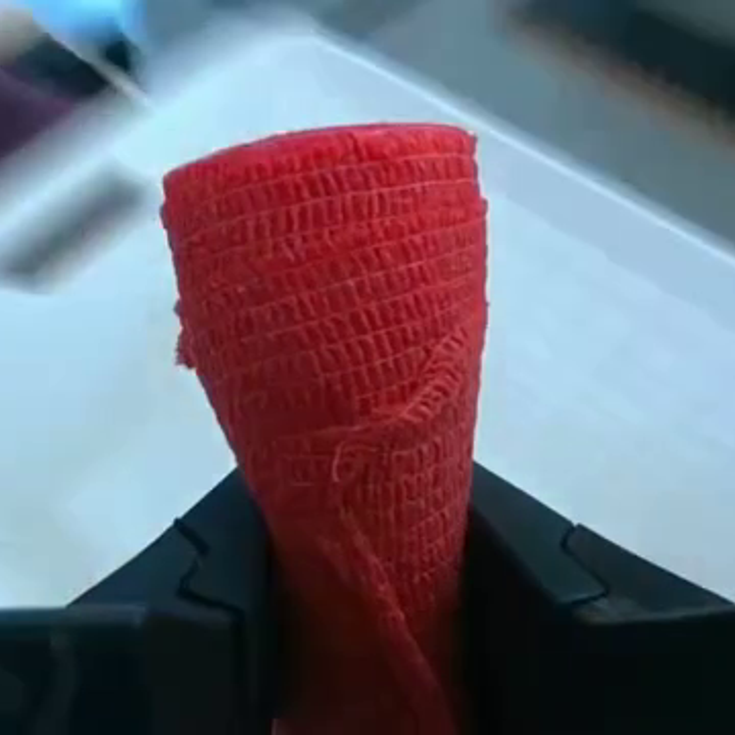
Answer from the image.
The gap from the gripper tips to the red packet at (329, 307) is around 2 inches.
